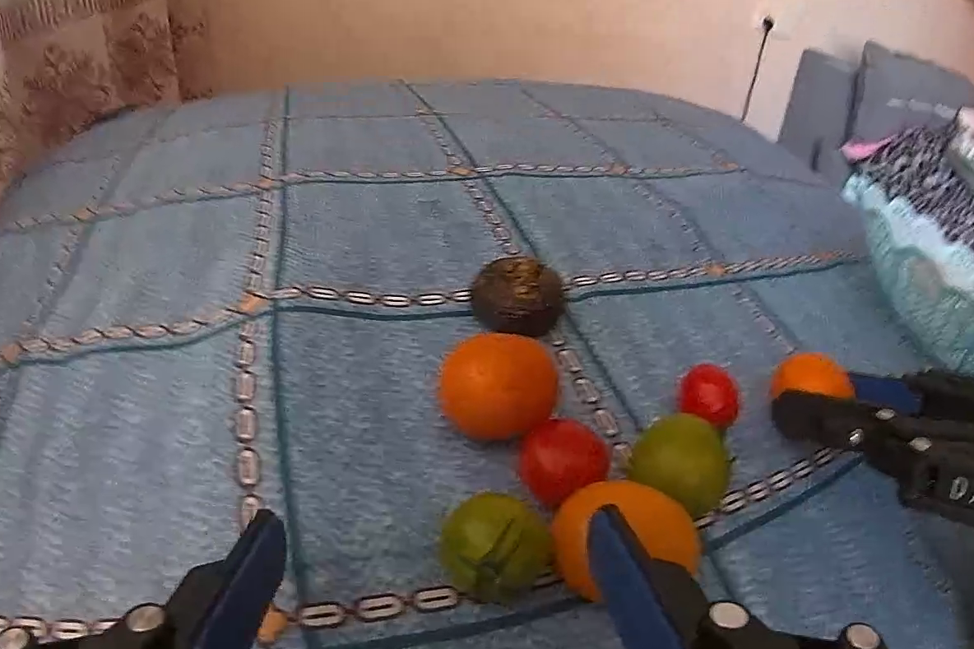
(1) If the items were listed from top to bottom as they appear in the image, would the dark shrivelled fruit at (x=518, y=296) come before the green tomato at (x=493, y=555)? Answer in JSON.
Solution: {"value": "yes"}
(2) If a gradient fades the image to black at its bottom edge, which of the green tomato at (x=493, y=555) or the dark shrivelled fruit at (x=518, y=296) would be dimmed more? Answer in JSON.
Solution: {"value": "the green tomato"}
